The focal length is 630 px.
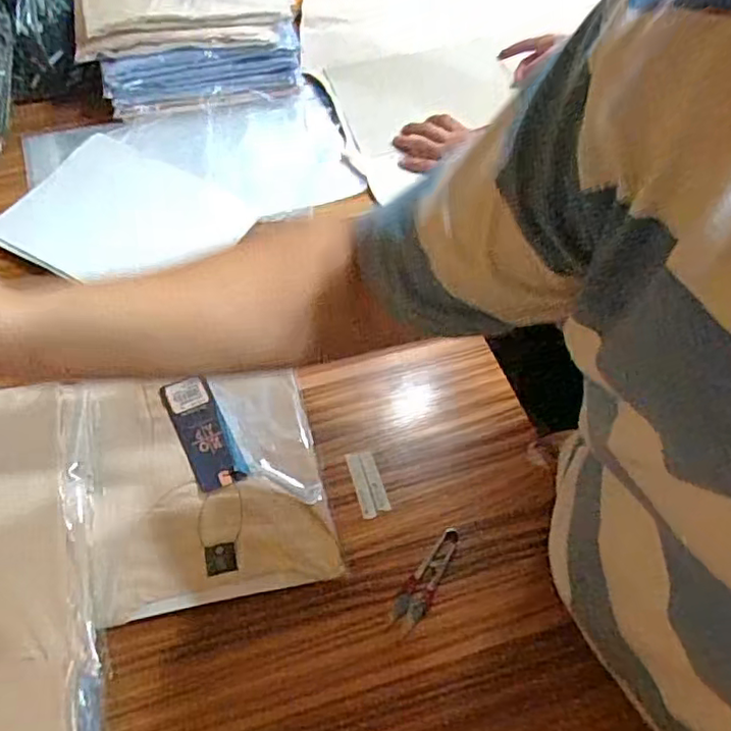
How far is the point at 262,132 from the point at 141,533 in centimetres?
56.3

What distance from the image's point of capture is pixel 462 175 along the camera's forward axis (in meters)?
0.331

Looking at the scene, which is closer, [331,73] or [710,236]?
[710,236]

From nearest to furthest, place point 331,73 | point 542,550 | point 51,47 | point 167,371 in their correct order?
point 167,371 → point 542,550 → point 51,47 → point 331,73

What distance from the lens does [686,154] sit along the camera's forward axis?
9.06 inches

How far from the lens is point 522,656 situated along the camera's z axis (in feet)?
1.701

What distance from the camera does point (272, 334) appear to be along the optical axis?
0.396m

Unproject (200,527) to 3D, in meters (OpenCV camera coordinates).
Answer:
(-0.142, 0.137, 0.516)

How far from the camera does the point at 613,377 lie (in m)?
0.286

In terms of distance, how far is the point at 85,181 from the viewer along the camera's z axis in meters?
0.715

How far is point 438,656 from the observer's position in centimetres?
51.0

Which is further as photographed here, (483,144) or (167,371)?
(167,371)

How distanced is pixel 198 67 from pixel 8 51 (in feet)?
0.745

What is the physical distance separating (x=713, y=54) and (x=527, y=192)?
91 millimetres

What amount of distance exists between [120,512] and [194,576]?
86mm

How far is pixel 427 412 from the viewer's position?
0.632 meters

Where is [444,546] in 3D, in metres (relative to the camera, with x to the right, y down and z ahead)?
(0.066, 0.159, 0.557)

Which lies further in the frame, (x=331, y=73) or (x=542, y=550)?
(x=331, y=73)

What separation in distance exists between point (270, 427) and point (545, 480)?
0.259m

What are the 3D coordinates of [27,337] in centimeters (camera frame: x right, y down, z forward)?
(-19.7, -1.6, 34.3)

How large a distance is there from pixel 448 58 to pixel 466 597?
0.795 meters

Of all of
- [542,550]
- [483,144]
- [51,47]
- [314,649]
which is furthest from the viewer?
[51,47]

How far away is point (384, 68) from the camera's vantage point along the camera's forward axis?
3.093ft
